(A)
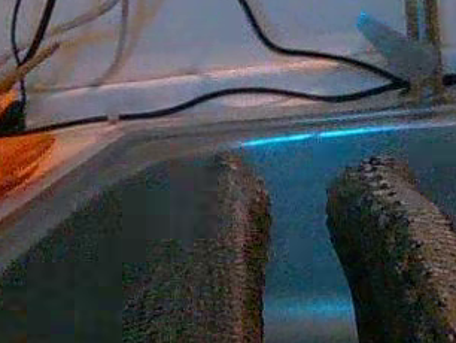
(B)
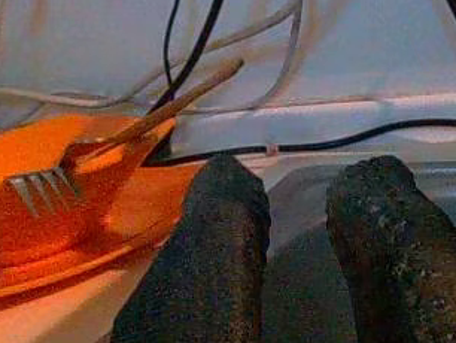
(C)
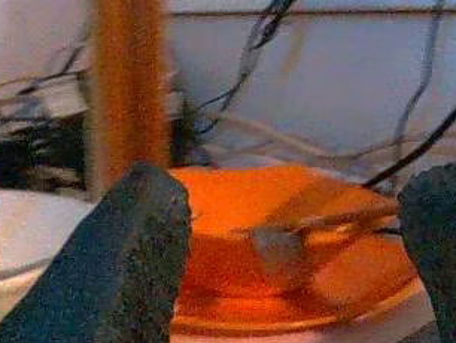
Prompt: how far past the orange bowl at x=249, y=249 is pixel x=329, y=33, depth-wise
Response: Approximately 0.252 m

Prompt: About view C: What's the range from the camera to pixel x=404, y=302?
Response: Approximately 0.380 m

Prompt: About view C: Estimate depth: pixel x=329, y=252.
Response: Approximately 0.339 m

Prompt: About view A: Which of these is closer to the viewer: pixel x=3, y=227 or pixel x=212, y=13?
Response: Pixel x=3, y=227

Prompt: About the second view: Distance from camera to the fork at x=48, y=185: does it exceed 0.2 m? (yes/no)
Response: Yes

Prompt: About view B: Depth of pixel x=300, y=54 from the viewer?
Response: Approximately 0.466 m

